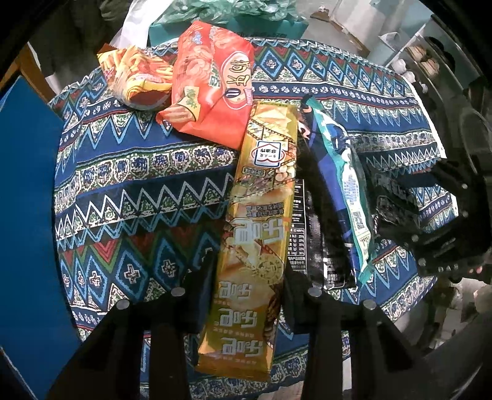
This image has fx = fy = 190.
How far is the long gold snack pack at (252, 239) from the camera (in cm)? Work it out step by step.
True span ≈ 3.7 cm
Endpoints: (222, 235), (287, 245)
Span in pixels = sqrt((287 - 222)^2 + (245 - 235)^2) = 66 px
Depth = focal length * true span / span in pixels = 190 * 3.7 / 66 = 10.7 cm
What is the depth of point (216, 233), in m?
0.15
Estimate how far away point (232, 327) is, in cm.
8.3
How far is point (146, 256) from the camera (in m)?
0.13
